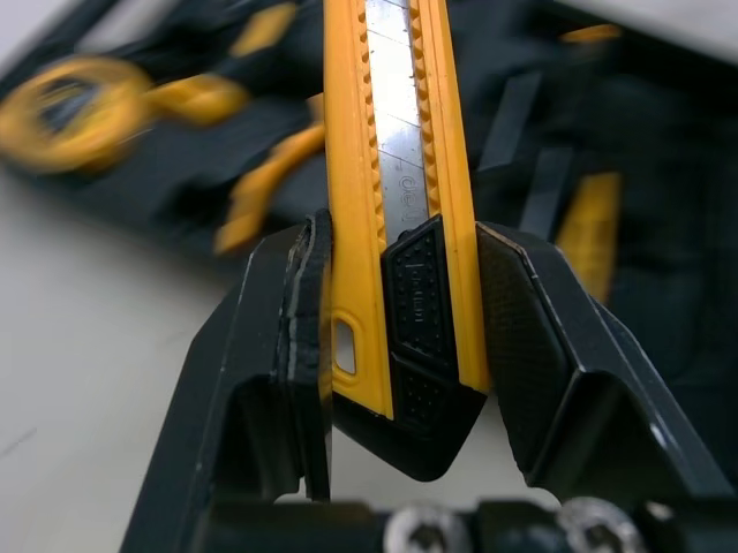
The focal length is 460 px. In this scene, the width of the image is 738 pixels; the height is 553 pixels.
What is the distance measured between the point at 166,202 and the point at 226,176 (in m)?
0.026

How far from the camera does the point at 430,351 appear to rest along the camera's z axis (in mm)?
87

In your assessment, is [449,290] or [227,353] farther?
[449,290]

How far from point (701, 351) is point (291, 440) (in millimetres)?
188

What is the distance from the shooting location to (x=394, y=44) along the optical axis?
4.39 inches

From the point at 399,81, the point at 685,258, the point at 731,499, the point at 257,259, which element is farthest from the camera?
the point at 685,258

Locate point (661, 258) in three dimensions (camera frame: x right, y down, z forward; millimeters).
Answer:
(131, -7, 200)

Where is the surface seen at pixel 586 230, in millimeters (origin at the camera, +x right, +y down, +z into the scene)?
(98, -20, 201)

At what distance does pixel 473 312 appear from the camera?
88mm

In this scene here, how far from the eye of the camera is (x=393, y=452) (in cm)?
8.9

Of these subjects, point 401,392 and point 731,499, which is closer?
point 731,499

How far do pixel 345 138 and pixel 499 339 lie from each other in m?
0.056

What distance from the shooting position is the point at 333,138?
104 mm

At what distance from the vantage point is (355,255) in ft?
0.307

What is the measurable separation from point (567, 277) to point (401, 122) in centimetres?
5.6

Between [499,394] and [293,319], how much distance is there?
0.132 ft

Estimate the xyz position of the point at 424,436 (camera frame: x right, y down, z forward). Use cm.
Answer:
(1.1, 3.1, 8.7)

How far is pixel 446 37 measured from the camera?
0.112 m

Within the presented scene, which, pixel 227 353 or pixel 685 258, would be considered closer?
pixel 227 353

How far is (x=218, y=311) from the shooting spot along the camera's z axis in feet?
0.209

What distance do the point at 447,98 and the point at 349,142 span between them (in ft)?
0.086

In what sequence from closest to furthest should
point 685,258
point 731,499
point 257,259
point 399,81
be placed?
point 731,499 → point 257,259 → point 399,81 → point 685,258

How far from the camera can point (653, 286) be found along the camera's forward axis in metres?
0.194
